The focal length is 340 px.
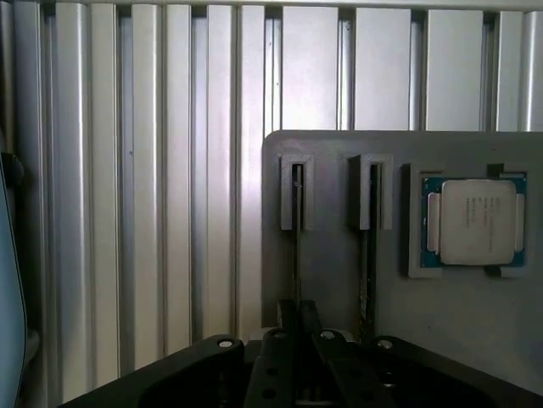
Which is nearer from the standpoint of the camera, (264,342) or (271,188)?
(264,342)

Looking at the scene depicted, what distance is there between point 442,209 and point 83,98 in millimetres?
195

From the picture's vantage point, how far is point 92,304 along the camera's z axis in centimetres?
18.2

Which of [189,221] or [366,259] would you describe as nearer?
[366,259]

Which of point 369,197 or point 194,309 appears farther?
point 194,309

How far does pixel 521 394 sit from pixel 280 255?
115 mm

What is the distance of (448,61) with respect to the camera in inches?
7.16

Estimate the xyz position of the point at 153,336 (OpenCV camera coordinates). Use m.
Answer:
(-0.065, 0.071, 0.184)

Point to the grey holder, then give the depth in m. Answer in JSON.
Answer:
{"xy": [334, 280], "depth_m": 0.176}

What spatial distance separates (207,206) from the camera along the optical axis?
0.184m

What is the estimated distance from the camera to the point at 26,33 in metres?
0.177

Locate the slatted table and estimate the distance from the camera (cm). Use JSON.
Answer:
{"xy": [170, 213], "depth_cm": 18.3}

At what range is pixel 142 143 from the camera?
0.594 feet

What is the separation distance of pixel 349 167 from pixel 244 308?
0.310 feet

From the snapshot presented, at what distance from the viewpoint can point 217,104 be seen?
0.181 m

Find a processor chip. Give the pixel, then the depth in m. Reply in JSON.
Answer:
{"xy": [474, 222], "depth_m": 0.162}

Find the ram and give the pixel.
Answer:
(297, 237)

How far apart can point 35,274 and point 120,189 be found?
6.6cm

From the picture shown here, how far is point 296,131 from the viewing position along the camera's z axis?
0.574 ft

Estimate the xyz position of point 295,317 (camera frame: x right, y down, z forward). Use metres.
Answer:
(0.010, 0.043, 0.131)

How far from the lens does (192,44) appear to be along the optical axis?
0.182 metres
